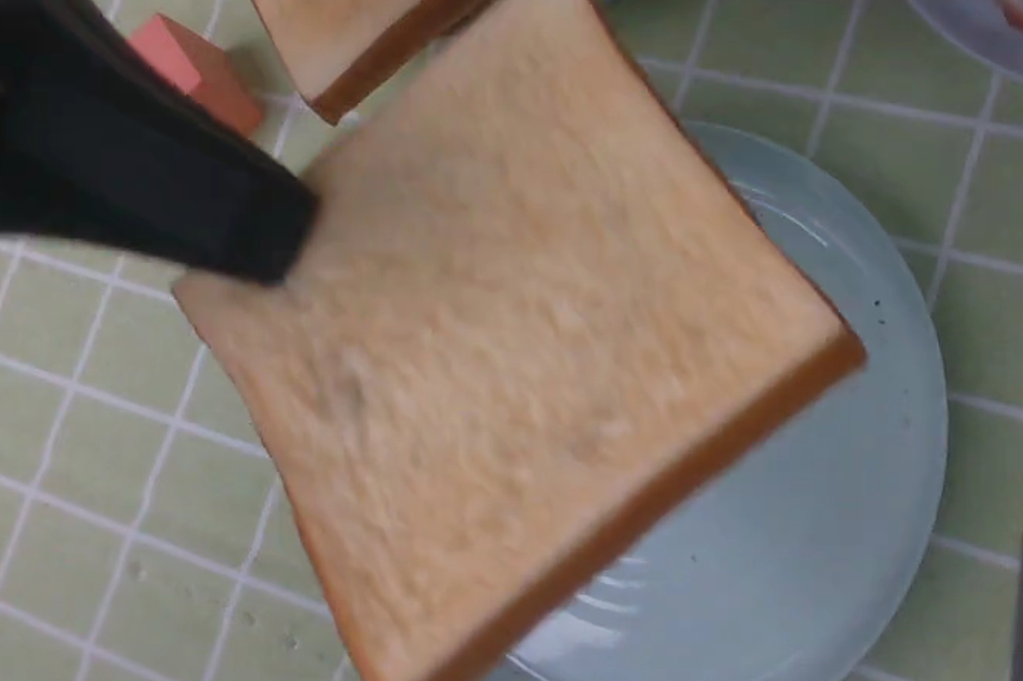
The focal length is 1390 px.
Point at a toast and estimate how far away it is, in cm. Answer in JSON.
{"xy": [542, 334], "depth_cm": 29.0}
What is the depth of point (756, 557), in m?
0.40
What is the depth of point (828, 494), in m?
0.40
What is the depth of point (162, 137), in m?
0.30
